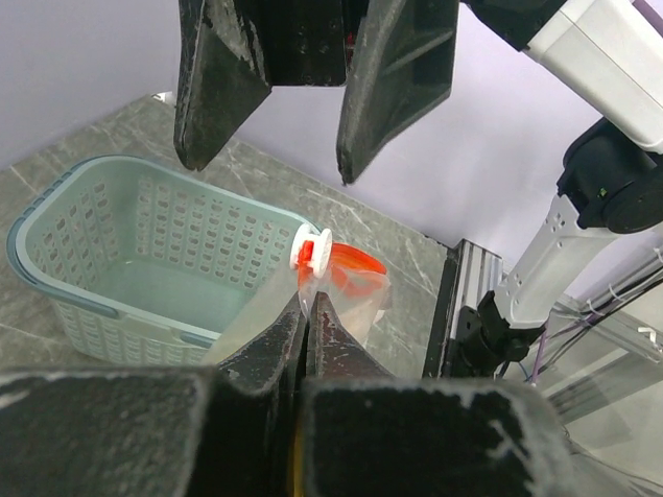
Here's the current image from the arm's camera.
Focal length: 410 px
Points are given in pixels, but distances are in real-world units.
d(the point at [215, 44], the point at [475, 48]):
62.0 cm.
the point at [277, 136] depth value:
87.5 cm.
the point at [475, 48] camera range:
65.3 cm.
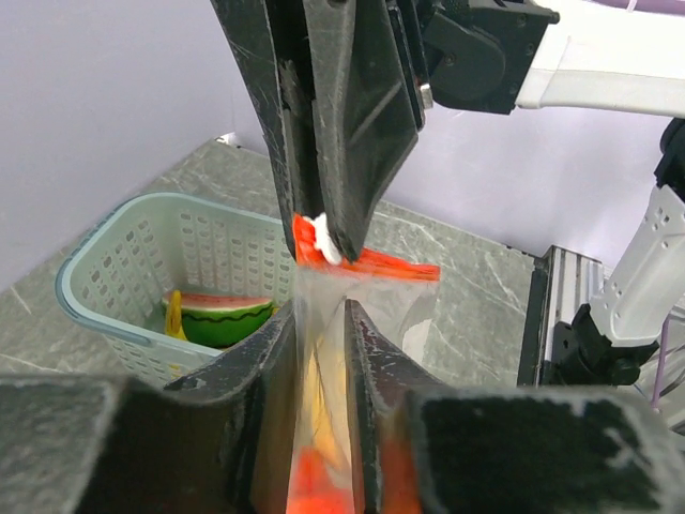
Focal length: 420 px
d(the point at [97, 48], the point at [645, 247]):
71.2 cm.
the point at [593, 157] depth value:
67.1 cm.
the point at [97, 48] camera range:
57.0 cm.
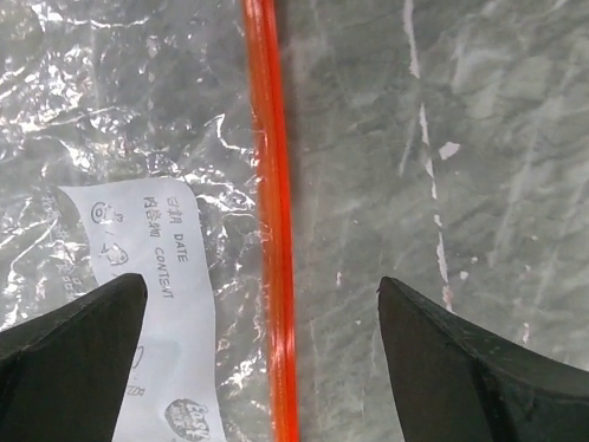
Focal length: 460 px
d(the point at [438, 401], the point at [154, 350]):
15.4 cm.
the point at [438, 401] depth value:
10.4 cm.
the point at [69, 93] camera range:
18.2 cm.
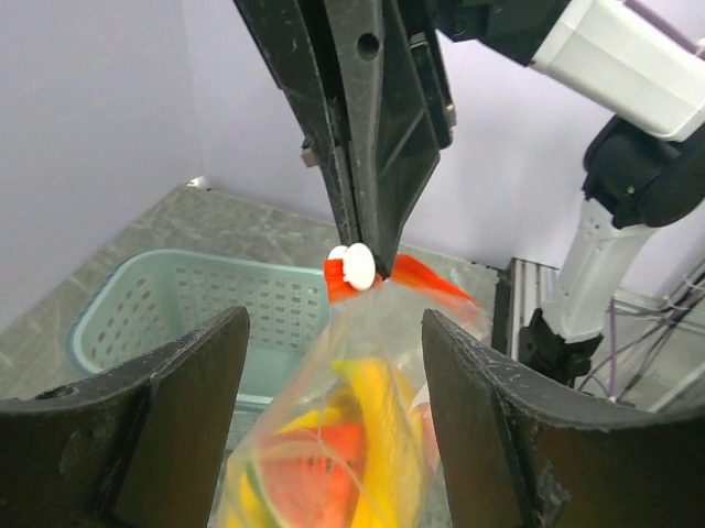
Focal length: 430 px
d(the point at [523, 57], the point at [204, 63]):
72.0 cm.
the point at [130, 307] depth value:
52.5 cm.
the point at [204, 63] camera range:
82.1 cm.
